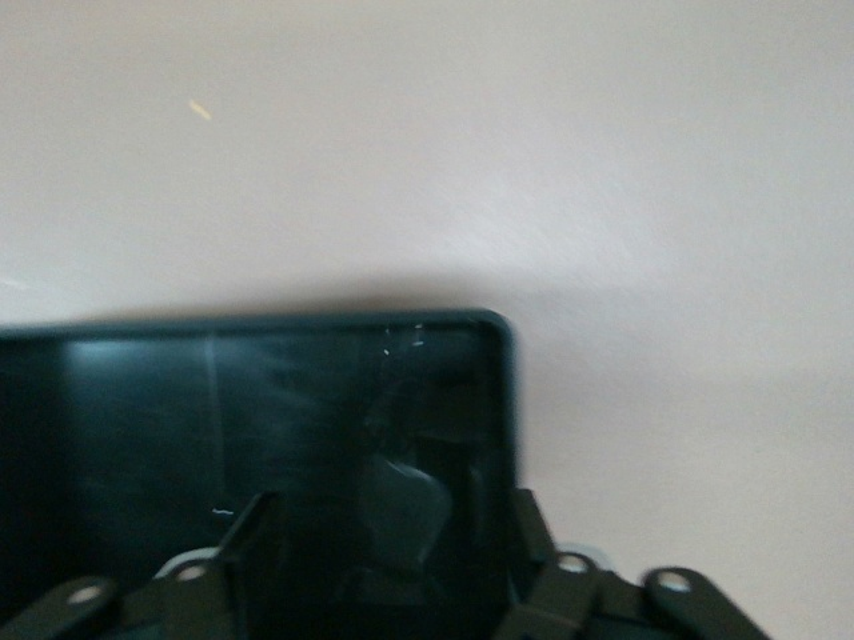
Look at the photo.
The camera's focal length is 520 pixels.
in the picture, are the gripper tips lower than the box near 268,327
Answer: Yes.
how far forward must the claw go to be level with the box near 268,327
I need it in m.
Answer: Something like 0.099 metres.
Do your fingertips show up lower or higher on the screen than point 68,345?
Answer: The fingertips are lower in the frame.
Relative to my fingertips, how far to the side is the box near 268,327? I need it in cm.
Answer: My estimate is 6.8 centimetres left.
